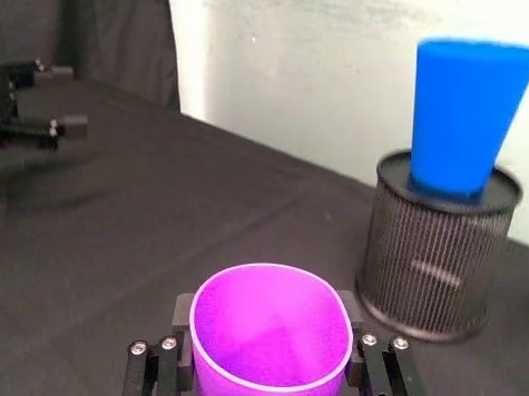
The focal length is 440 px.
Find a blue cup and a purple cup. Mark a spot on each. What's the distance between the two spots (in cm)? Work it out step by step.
Blue cup: pixel (472, 82), depth ≈ 22.4 cm
Purple cup: pixel (270, 326), depth ≈ 16.4 cm
Difference in the image plane ≈ 15.0 cm
Depth difference = 22.4 − 16.4 = 6.0 cm
Distance = √(difference in the image plane² + depth difference²) = √(15.0² + 6.0²) = 16.2 cm
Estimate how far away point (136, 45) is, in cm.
93.8
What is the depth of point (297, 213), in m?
0.417
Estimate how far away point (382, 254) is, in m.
0.284
